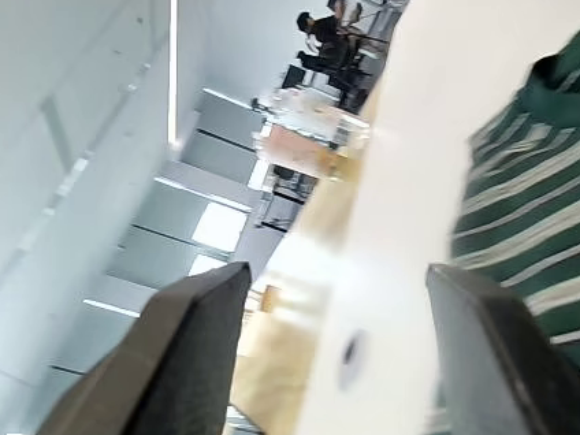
nearest pick (the point at x=502, y=136, the point at x=551, y=119) - the point at x=551, y=119
the point at x=560, y=378 z distance from camera - 0.06 metres
the point at x=577, y=108 distance to camera - 0.21 metres
lens-to-point at x=225, y=290 distance - 0.08 metres
the point at x=145, y=359 observed depth - 0.06 metres
depth at the point at x=138, y=341 - 0.07 metres
Distance (the point at x=560, y=378, the point at x=577, y=108) - 0.20 metres
